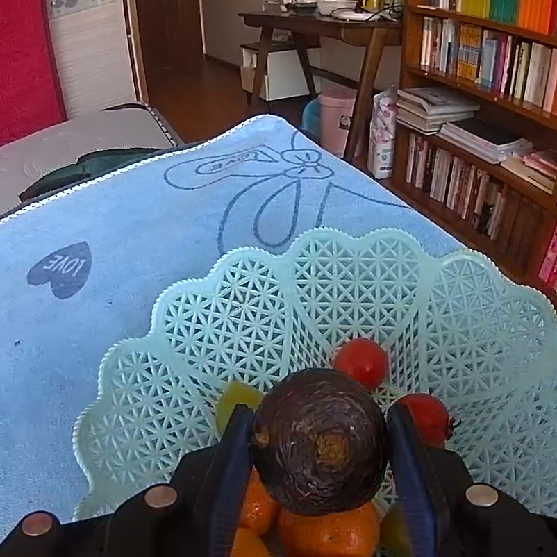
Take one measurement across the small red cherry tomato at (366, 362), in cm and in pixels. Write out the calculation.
Physical size ≈ 2.6 cm
Endpoints: (341, 347), (386, 374)
Size in pixels = sqrt((386 - 341)^2 + (374 - 347)^2) = 52 px
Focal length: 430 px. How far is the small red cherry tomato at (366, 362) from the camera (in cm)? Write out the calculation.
Depth = focal length * physical size / size in pixels = 430 * 2.6 / 52 = 21.5 cm
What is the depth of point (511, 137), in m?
1.399
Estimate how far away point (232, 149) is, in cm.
45.9
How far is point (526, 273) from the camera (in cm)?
142.5
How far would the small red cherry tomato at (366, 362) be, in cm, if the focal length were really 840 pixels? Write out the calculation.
Depth = focal length * physical size / size in pixels = 840 * 2.6 / 52 = 42.0 cm
